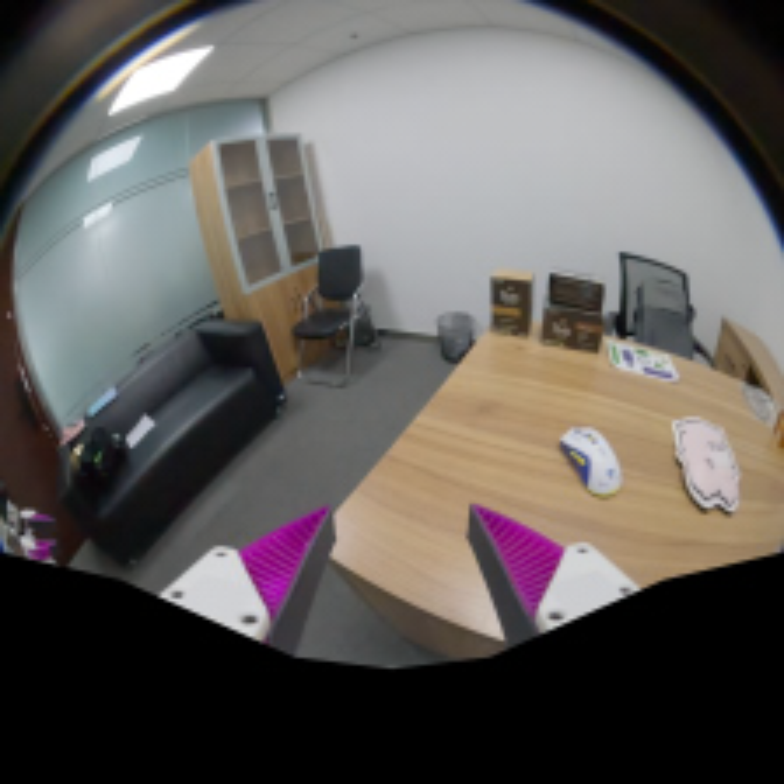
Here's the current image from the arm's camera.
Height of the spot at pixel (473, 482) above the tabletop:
0.0 cm.
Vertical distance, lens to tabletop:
33.0 cm.
